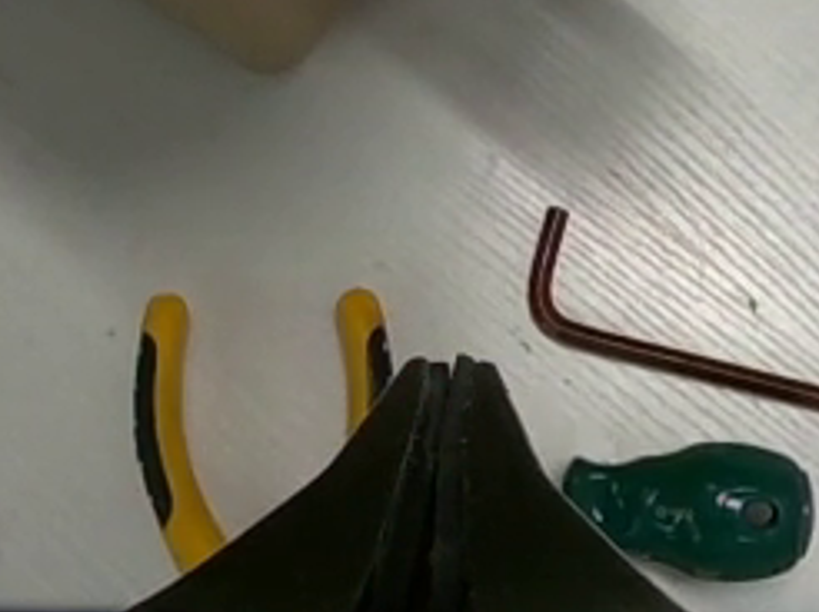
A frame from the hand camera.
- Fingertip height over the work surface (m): 0.197
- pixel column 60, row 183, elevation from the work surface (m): 0.000
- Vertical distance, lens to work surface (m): 0.348
